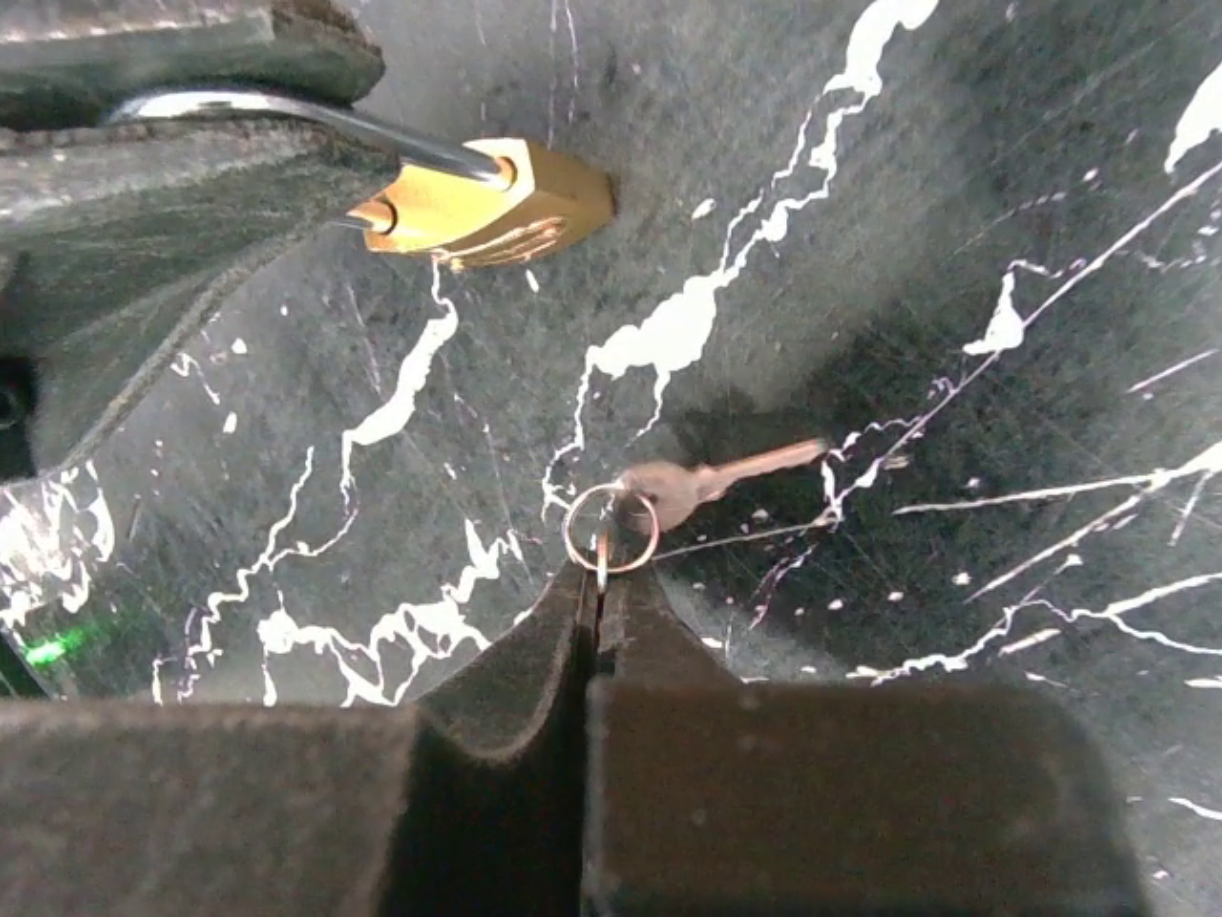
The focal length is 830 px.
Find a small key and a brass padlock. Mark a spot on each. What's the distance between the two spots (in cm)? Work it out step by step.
Small key: at (674, 486), depth ≈ 14.3 cm
Brass padlock: at (472, 220), depth ≈ 11.9 cm
Offset in the image plane ≈ 4.9 cm
Depth offset = 14.3 − 11.9 = 2.4 cm
Total distance = √(offset in the image plane² + depth offset²) = √(4.9² + 2.4²) = 5.5 cm
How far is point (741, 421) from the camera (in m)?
0.136
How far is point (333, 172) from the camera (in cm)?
8.1
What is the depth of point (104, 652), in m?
0.310
